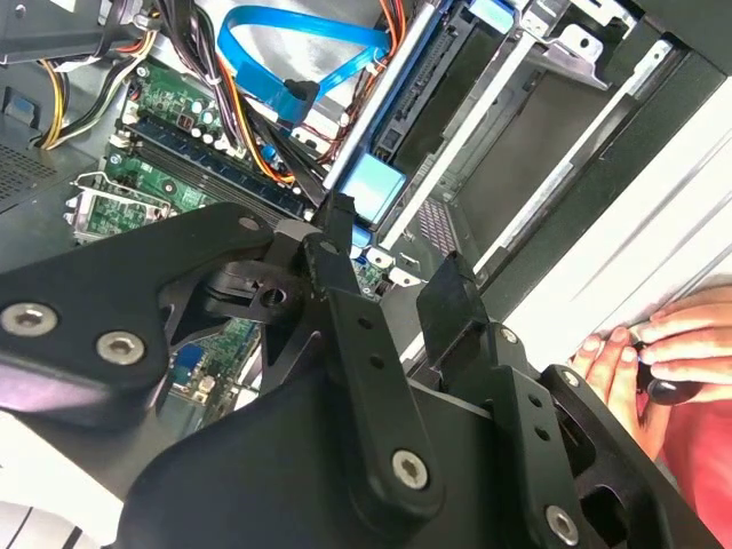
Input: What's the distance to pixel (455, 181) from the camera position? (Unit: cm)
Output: 36.1 cm.
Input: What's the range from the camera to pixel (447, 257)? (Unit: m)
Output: 0.156 m.
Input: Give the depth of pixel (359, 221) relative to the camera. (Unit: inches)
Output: 8.4 in.
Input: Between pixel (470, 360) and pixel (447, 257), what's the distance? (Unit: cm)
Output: 4.8 cm.
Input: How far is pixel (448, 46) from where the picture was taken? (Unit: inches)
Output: 7.1 in.
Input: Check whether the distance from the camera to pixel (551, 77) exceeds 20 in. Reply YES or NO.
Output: NO.
